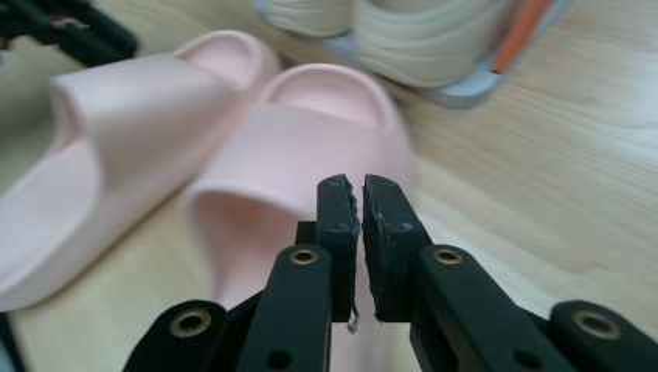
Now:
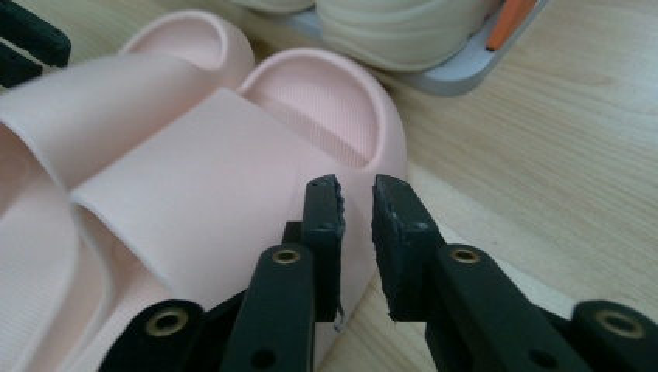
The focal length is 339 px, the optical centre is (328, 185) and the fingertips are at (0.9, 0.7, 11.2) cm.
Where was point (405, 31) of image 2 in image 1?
[428, 55]
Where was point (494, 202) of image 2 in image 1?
[499, 193]
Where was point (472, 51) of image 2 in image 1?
[480, 73]
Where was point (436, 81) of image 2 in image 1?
[450, 96]
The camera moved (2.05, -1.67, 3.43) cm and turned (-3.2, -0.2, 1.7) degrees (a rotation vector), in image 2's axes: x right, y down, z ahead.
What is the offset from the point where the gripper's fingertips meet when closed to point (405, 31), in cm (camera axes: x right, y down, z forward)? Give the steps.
Same point in image 1: (428, 55)
Lens distortion: small
Corrected for the turn = (428, 55) rotated by (3.2, 0.2, -1.7) degrees = (427, 30)
Disparity in x = 427 - 405 = 22 px
Pixels from centre = 427 - 328 = 99 px
Depth = (focal length · move right - pixels from centre · move ahead) / disparity = (339 · 2.05 - 99 · 3.43) / 22 = (694.95 - 339.57) / 22 = 355.38 / 22 = 16.2 cm
Right of the camera = (x - centre x) · depth / focal length = (405 - 328) · 16.2 / 339 = 3.7 cm
Down from the camera = (y - centre y) · depth / focal length = (31 - 185) · 16.2 / 339 = -7.4 cm
From the fingertips = (right, down, depth) - fingertips = (3.7, -7.4, 16.2) - (0.9, 0.7, 11.2) = (2.8, -8.1, 5.0) cm
Between the fingers? no
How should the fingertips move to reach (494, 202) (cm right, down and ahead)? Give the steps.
Same point in image 1: (499, 193)
Lens distortion: small
Corrected for the turn = (499, 193) rotated by (3.2, 0.2, -1.7) degrees = (500, 169)
Disparity in y = 169 - 202 = -33 px
Pixels from centre = 169 - 185 = -16 px
Depth = (focal length · move down - pixels from centre · move ahead) / disparity = (339 · (-1.67) - (-16) · 3.43) / (-33) = (-566.13 - (-54.88)) / (-33) = -511.25 / (-33) = 15.5 cm
Right of the camera = (x - centre x) · depth / focal length = (494 - 328) · 15.5 / 339 = 7.6 cm
Down from the camera = (y - centre y) · depth / focal length = (202 - 185) · 15.5 / 339 = 0.8 cm
From the fingertips = (right, down, depth) - fingertips = (7.6, 0.8, 15.5) - (0.9, 0.7, 11.2) = (6.7, 0.1, 4.3) cm
Between the fingers? no
